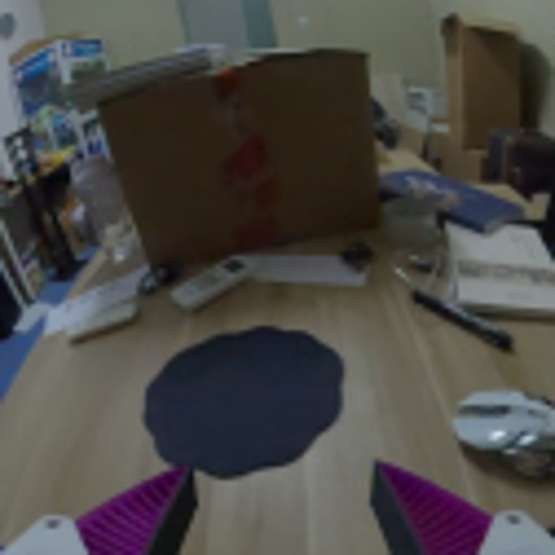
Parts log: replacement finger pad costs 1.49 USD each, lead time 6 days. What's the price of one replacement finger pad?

One replacement finger pad costs 1.49 USD.

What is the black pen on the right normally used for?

Writing

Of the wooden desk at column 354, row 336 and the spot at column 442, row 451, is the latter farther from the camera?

no

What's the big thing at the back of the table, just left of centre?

It's a brown cardboard box.

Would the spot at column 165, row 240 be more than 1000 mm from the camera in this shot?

no

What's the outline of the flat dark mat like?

Roundish with a wavy, scalloped edge

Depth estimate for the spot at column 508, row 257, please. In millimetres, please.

It's roughly 497 mm from the lens.

